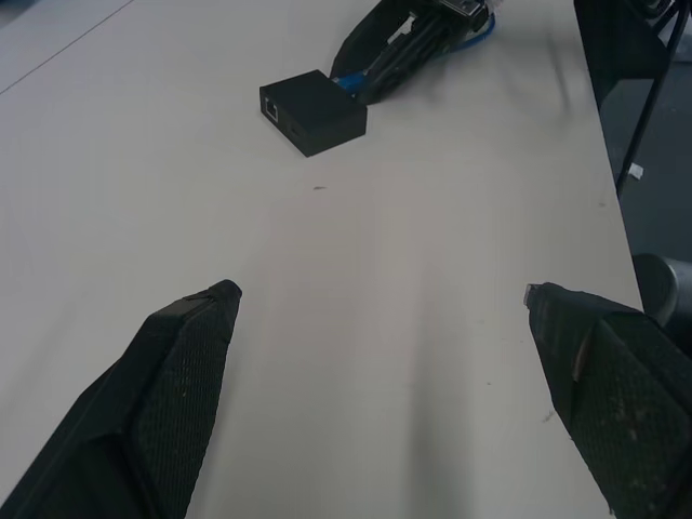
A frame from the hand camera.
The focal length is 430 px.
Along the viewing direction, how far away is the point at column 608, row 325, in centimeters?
That's 7.2 centimeters.
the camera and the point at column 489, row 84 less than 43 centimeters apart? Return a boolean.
True
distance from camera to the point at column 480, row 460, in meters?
I'd say 0.150 meters.
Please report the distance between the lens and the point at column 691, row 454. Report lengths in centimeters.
The camera is 5.6 centimeters from the point at column 691, row 454.
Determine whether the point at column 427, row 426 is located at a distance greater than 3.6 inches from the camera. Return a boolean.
True
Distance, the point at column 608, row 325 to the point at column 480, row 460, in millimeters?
They're about 99 millimeters apart.
